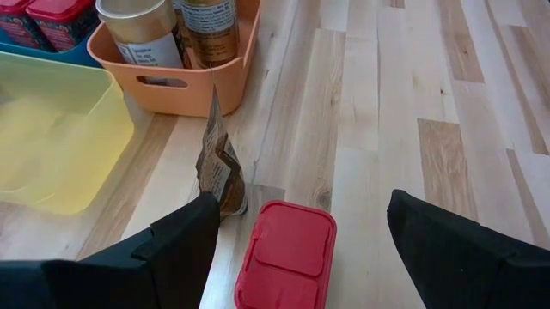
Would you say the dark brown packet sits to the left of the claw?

Yes.

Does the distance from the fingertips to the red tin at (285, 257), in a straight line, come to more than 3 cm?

Yes.

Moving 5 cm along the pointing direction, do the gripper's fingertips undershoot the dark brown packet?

Yes.

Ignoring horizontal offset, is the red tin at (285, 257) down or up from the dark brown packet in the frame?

Down.

